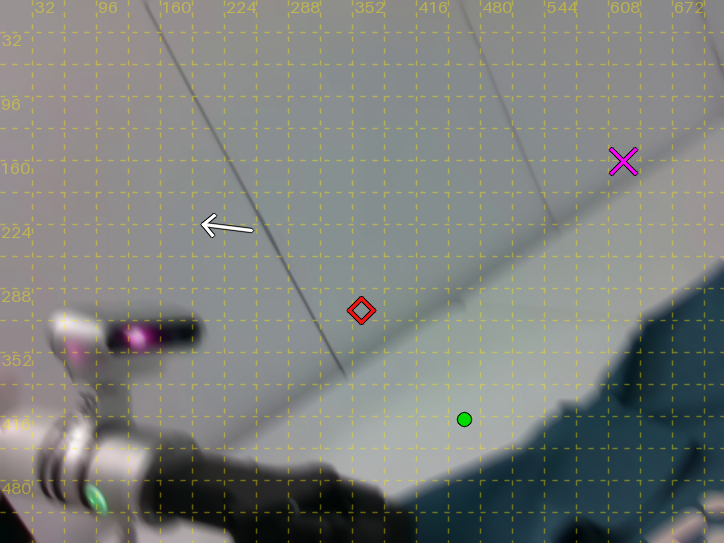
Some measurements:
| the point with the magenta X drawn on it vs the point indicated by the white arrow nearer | point indicated by the white arrow |
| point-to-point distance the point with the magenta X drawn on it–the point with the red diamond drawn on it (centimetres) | 48.9 |
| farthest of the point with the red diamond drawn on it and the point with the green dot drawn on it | point with the red diamond drawn on it |
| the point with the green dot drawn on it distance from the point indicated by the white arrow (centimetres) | 40.3 |
